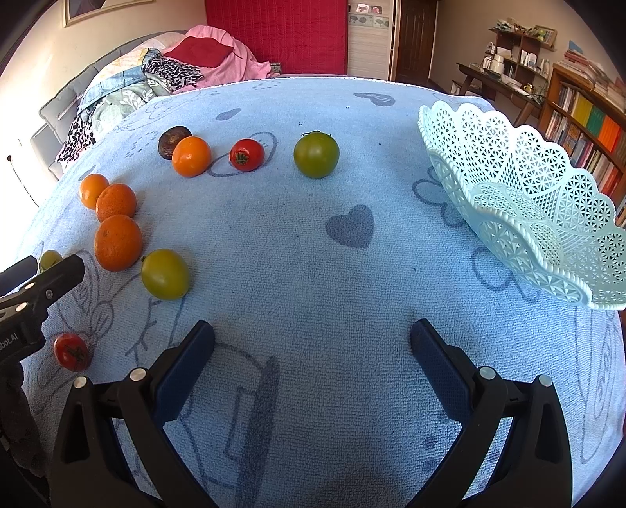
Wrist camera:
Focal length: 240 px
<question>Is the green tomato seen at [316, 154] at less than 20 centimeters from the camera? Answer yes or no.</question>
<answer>Yes</answer>
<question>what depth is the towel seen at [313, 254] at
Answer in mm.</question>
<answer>138 millimeters</answer>
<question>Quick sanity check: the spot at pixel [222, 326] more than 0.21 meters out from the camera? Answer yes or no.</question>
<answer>No</answer>
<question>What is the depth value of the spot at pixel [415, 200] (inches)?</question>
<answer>6 inches</answer>
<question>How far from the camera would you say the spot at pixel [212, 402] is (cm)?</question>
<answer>9 centimeters</answer>
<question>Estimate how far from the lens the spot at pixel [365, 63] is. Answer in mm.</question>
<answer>2295 millimeters</answer>
